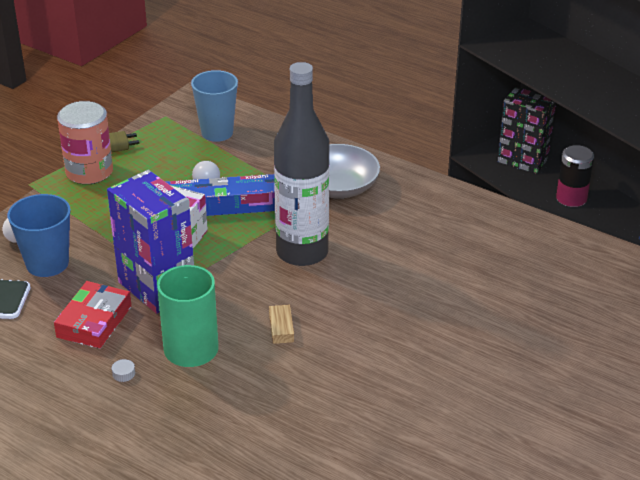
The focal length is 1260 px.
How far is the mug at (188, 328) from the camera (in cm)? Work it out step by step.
Real span ≈ 13.1 cm
Edge pixels: (184, 265), (191, 366)
Span in pixels = √((191 − 184)² + (366 − 265)²) = 101 px
Depth = focal length × real span ÷ span in pixels = 1260 × 13.1 ÷ 101 = 163.4 cm
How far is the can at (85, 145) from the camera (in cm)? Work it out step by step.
Real span ≈ 12.5 cm
Edge pixels: (80, 102), (91, 183)
Span in pixels = √((91 − 80)² + (183 − 102)²) = 82 px
Depth = focal length × real span ÷ span in pixels = 1260 × 12.5 ÷ 82 = 192.1 cm
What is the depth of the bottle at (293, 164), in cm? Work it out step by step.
Real span ≈ 7.3 cm
Edge pixels: (274, 164), (328, 164)
Span in pixels = 328 − 274 = 54 px
Depth = focal length × real span ÷ span in pixels = 1260 × 7.3 ÷ 54 = 170.3 cm
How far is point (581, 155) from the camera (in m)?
2.655
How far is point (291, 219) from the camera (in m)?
1.743
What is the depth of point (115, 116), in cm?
354.4
